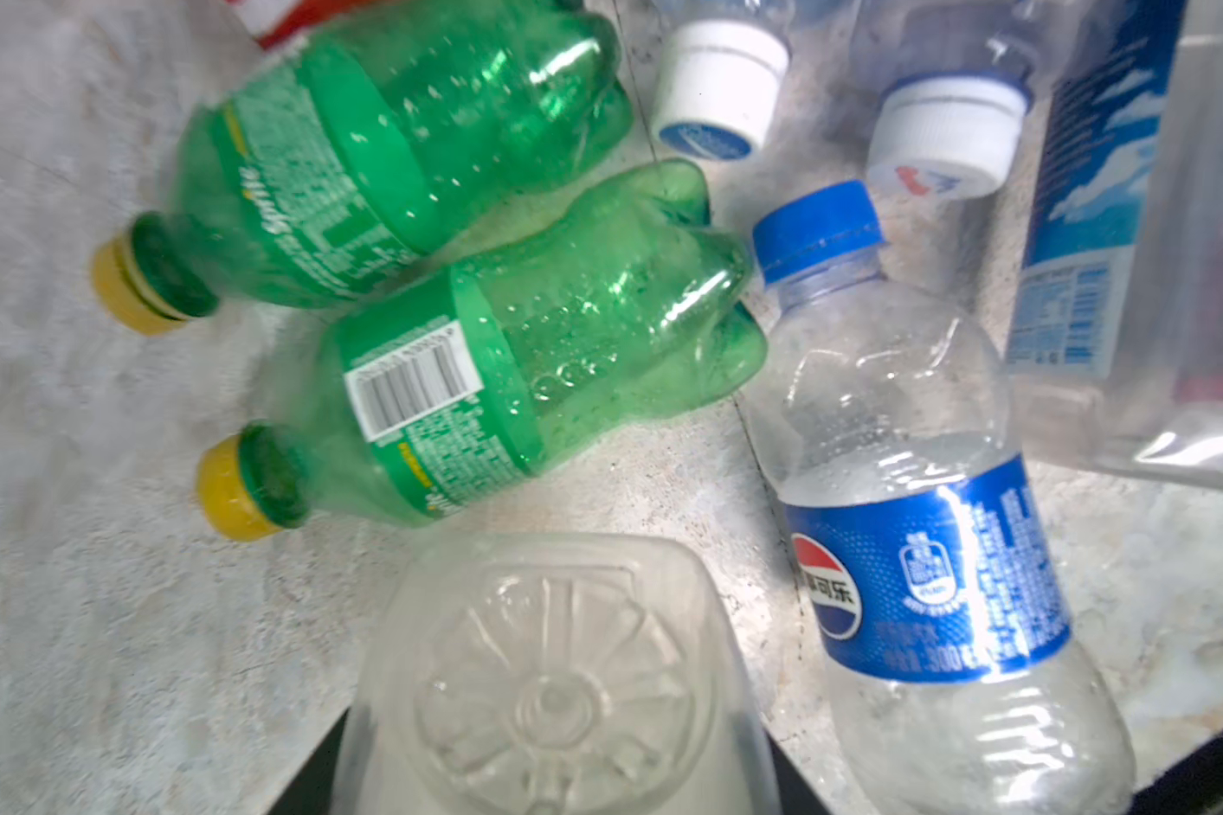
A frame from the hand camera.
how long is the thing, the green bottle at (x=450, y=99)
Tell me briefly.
The longest visible dimension of the green bottle at (x=450, y=99) is 15.6 centimetres.
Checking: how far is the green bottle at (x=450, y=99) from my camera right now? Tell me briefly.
From where the picture was taken, the green bottle at (x=450, y=99) is about 13.7 centimetres away.
